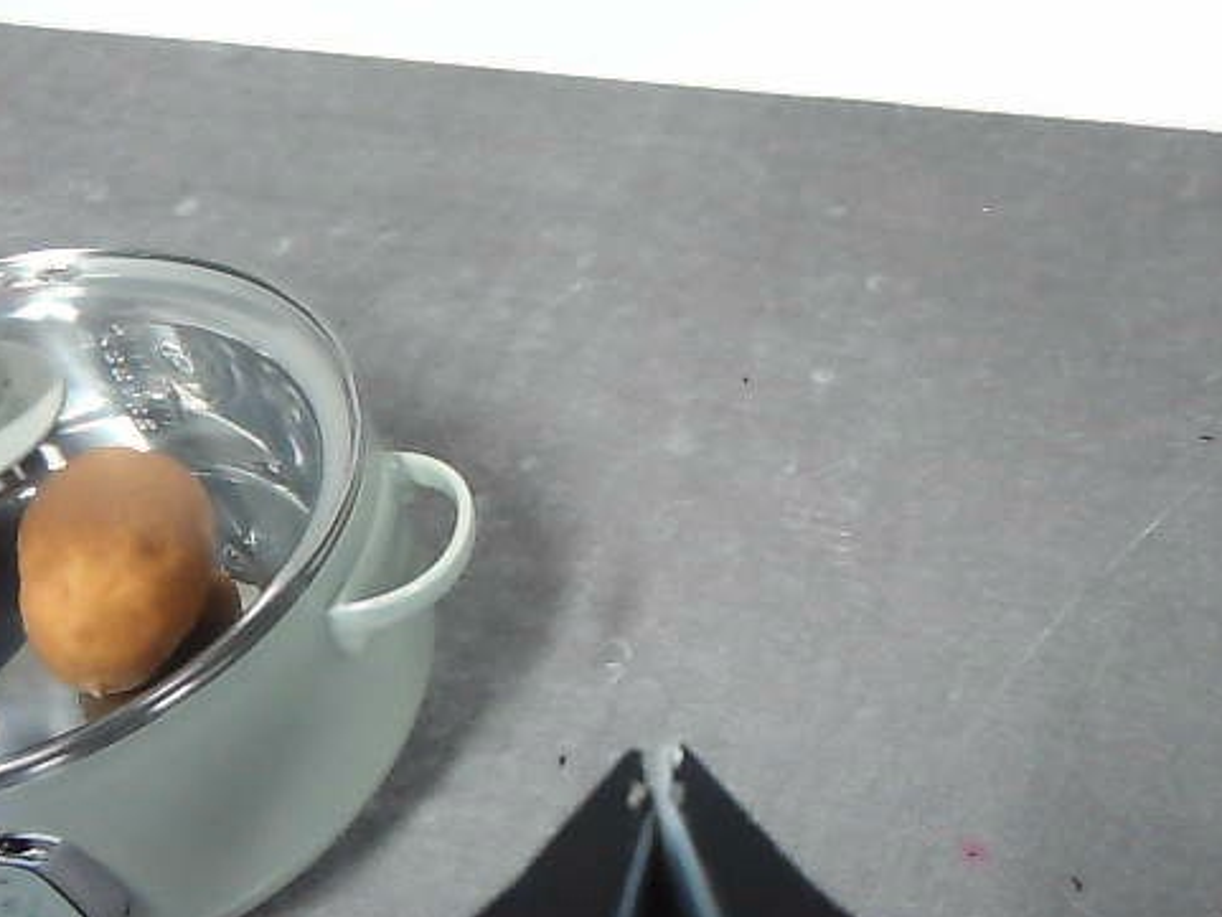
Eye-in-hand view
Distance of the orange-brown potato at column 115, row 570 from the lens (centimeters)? about 38.5 centimeters
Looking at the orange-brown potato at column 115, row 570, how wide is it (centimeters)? about 8.0 centimeters
